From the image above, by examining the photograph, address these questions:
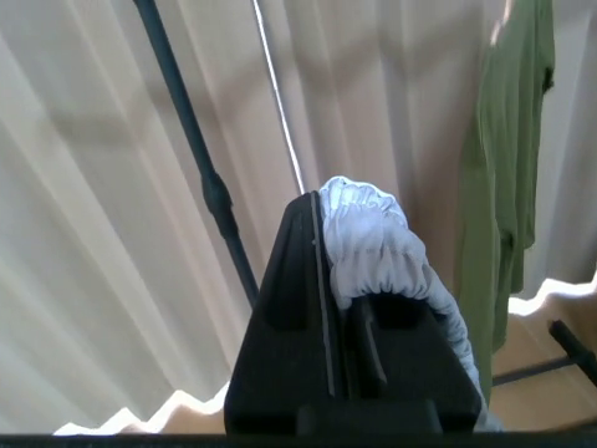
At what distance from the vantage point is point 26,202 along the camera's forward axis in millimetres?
726

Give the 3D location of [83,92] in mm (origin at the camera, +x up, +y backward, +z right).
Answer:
(206, -631, -337)

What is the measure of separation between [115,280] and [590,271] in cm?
122.7

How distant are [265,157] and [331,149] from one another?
4.83 inches

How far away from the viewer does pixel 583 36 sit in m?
0.733

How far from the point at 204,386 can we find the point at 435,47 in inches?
38.81

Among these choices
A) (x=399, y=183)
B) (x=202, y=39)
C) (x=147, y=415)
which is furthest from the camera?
(x=147, y=415)

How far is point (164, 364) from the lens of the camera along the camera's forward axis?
102.8 centimetres

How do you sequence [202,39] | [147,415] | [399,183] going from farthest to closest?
[147,415]
[399,183]
[202,39]

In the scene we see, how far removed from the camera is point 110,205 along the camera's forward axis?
75.7 cm

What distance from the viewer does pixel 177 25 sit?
605mm

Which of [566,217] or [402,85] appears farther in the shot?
[566,217]

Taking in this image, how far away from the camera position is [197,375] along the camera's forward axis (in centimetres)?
107.3

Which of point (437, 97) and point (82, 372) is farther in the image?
point (82, 372)

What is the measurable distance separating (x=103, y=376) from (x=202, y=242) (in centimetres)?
50.5

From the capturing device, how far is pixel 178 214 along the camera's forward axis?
77.8 cm

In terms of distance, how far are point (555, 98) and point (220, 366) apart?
0.984m

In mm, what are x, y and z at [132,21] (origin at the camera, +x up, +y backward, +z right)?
(299, -594, -246)

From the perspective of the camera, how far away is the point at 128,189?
73.7cm

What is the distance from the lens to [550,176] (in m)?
0.901

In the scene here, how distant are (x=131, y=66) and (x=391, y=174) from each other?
19.92 inches

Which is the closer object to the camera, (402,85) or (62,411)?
(402,85)

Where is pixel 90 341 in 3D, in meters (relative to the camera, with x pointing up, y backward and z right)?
(-0.278, -0.950, -0.492)
